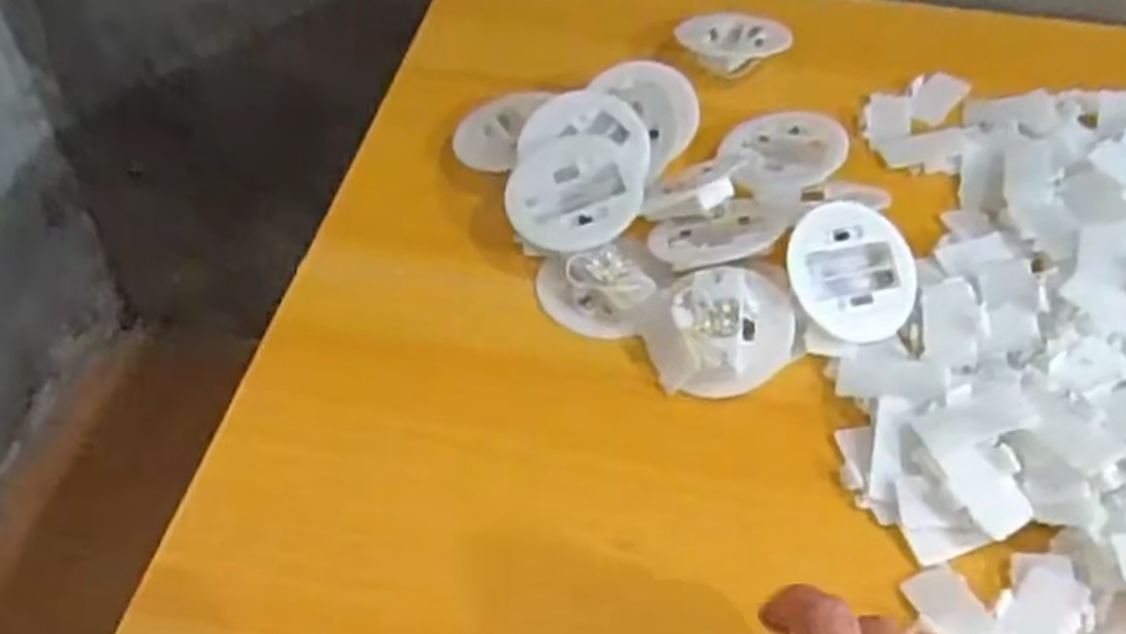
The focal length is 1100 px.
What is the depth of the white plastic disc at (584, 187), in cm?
54.6
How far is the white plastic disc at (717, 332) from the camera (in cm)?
50.3
